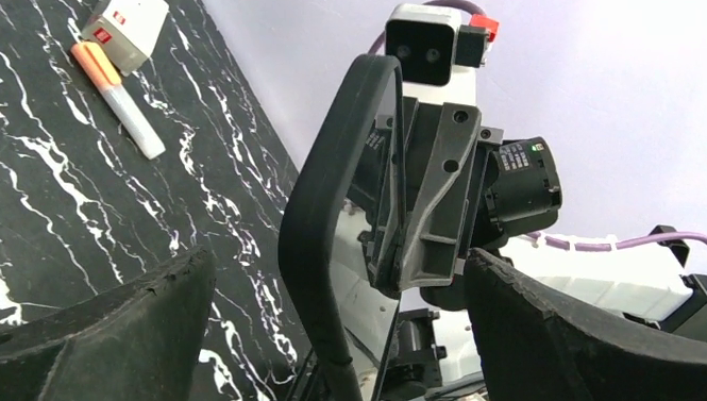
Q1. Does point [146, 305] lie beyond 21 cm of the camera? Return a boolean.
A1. False

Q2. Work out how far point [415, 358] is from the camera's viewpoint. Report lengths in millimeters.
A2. 477 mm.

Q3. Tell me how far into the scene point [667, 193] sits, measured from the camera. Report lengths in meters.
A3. 0.676 m.

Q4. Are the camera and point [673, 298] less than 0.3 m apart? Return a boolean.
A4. False

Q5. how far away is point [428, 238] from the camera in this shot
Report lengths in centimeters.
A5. 24.2 cm.

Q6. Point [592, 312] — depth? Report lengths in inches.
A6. 3.7 in.

